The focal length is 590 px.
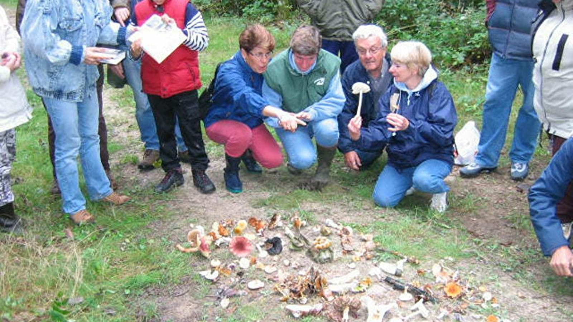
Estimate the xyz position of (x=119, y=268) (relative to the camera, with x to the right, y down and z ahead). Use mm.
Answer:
(-1090, 700, 3840)

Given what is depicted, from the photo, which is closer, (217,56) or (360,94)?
(360,94)

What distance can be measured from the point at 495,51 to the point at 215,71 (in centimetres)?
240

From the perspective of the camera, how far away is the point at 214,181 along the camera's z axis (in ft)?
17.1

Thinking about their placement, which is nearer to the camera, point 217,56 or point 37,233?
point 37,233

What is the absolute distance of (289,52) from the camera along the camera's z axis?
15.7ft

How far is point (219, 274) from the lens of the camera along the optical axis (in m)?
3.72

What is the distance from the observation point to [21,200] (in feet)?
15.8

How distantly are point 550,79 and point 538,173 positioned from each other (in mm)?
1417

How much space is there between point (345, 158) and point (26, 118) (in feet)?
8.74

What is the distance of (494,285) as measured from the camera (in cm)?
365

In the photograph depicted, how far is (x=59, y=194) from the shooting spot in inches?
193

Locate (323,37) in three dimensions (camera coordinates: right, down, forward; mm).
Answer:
(367, -1226, 5848)

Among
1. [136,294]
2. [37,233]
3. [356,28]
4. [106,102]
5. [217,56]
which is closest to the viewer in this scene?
[136,294]

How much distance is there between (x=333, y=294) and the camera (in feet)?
11.4

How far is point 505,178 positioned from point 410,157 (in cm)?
115

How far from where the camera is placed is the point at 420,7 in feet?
31.8

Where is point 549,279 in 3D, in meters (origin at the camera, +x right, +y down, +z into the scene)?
(1.69, 0.76, 3.78)

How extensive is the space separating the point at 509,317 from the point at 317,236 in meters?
1.37

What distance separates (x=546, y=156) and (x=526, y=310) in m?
2.66

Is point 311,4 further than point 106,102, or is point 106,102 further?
point 106,102

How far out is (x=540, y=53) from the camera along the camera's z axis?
4.23 metres

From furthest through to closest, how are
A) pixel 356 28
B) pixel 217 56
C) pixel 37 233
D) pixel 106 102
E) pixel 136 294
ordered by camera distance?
1. pixel 217 56
2. pixel 106 102
3. pixel 356 28
4. pixel 37 233
5. pixel 136 294
